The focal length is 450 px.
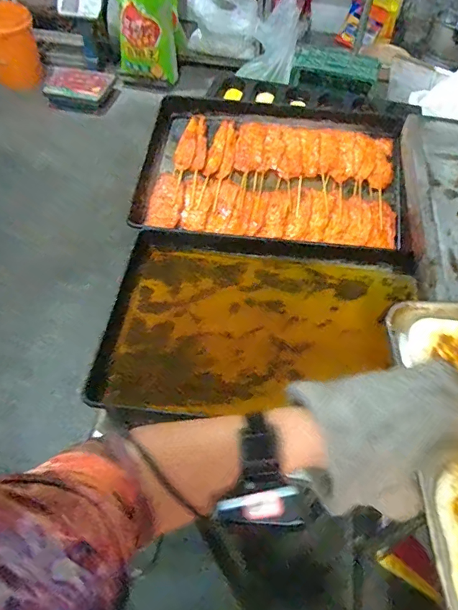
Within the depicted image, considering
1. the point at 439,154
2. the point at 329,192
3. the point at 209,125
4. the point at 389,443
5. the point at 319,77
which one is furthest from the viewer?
the point at 319,77

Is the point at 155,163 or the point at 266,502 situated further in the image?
the point at 155,163

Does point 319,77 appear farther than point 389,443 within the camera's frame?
Yes

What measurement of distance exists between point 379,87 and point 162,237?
1.29 metres

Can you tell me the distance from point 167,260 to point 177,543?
819mm

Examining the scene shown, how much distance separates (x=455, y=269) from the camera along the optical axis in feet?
2.14

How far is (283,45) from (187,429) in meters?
2.57

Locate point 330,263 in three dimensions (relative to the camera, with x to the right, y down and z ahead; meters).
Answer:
(0.210, -0.085, 0.917)

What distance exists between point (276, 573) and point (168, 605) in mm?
303

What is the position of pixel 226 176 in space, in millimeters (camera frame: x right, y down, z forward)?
(-5, -299, 1057)

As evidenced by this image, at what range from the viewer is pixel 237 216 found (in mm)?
994

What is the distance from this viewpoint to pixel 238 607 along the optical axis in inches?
45.81

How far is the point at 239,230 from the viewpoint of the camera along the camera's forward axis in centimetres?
97.8

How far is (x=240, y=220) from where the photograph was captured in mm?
990

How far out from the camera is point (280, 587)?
3.822 feet

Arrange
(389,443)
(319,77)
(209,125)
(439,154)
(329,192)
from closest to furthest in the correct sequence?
(389,443) → (439,154) → (329,192) → (209,125) → (319,77)

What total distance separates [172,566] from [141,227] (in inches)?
36.02

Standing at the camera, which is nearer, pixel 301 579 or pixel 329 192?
pixel 329 192

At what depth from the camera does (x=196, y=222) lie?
98.8cm

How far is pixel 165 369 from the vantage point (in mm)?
766

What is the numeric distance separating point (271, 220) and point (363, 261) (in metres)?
0.22

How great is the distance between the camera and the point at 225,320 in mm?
836

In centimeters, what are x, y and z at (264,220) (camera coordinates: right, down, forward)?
(7.9, -18.6, 99.5)
